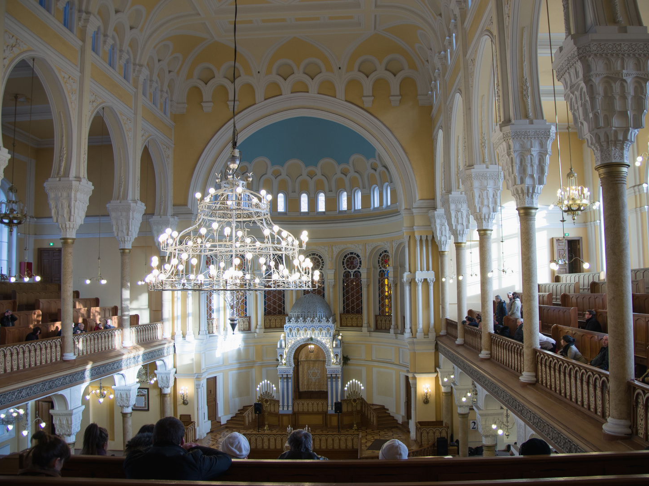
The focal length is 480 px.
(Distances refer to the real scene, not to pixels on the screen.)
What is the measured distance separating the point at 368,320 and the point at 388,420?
3904mm

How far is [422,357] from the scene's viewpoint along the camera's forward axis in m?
15.4

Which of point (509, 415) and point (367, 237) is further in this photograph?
point (367, 237)

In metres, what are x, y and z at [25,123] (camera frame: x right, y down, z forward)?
(-10.52, -4.21, 17.22)

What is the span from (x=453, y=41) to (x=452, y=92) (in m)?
1.27

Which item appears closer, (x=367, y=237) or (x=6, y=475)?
(x=6, y=475)

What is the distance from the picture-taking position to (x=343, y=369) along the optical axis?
19.3 metres

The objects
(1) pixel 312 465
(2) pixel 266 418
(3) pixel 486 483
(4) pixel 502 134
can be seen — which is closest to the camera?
(3) pixel 486 483

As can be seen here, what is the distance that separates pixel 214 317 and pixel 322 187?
713 cm

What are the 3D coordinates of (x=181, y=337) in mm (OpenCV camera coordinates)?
(-4806, 3204, 16339)

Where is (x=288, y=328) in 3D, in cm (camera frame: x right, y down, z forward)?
(-137, 328, 1844)

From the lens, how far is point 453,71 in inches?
464

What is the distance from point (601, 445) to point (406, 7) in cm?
1306

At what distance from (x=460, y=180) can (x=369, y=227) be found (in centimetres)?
851

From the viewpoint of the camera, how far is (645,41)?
427cm

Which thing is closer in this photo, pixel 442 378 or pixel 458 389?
pixel 458 389

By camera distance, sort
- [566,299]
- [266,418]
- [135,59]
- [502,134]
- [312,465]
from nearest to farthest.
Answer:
[312,465], [502,134], [566,299], [135,59], [266,418]

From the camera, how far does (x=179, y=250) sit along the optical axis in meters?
9.27

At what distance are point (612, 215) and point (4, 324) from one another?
457 inches

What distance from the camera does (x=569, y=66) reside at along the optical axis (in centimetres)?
457

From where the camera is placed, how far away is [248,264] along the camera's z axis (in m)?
7.54

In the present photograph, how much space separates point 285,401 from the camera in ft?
58.2

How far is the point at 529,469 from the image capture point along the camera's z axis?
9.15ft
